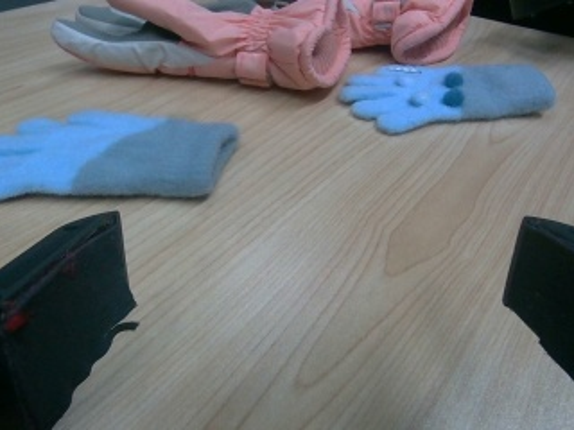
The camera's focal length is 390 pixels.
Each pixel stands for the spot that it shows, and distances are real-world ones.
Euclidean distance point (176, 140) to point (228, 328) ... 110 millimeters
point (176, 140) compared to point (327, 393), nearer ... Point (327, 393)
point (573, 140) observed depth ... 239 millimeters
camera-nearest of point (382, 335) and point (45, 163) ... Point (382, 335)
point (228, 328) camera distance ... 138 millimeters
depth at point (149, 122) ... 221 millimeters
Euclidean point (327, 393)–point (149, 122) ... 173 millimeters
